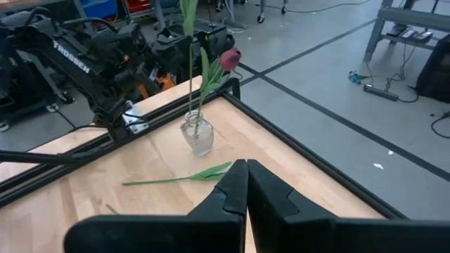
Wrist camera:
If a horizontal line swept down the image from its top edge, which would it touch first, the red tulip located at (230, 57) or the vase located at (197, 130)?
the red tulip

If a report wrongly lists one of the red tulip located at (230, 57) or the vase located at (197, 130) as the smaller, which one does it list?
the vase

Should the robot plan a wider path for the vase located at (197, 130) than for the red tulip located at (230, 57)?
yes

